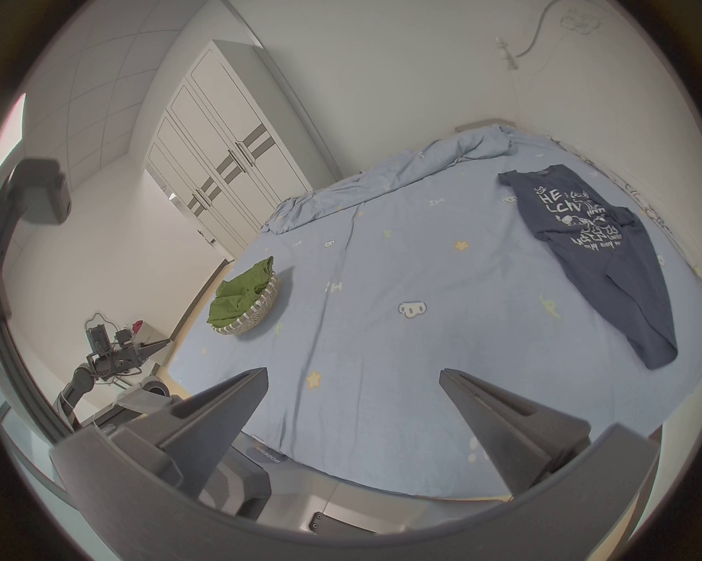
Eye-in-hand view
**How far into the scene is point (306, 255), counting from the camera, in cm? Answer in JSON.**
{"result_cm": 71.7}

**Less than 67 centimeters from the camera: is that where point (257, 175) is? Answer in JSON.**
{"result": false}

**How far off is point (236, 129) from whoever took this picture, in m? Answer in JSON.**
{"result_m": 1.078}

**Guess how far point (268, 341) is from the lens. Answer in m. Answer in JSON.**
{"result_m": 0.473}

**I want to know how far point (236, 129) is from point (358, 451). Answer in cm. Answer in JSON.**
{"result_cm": 189.0}

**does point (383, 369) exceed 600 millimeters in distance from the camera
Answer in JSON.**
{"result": false}

